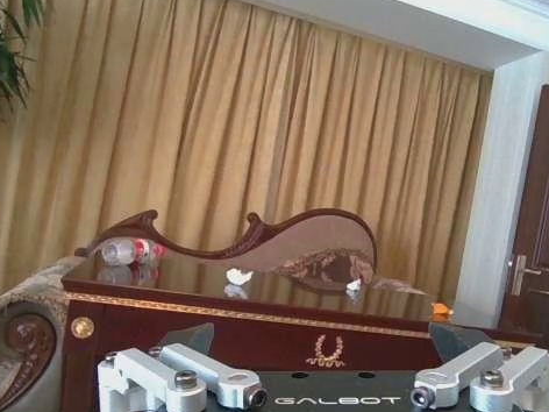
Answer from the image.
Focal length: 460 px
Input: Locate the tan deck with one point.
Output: I can't tell, because I don't see any tan deck.
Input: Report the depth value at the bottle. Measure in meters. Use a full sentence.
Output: In camera coordinates, the bottle has a depth of 1.17 meters.
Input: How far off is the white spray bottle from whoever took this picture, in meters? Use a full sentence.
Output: There isn't a white spray bottle in this view.
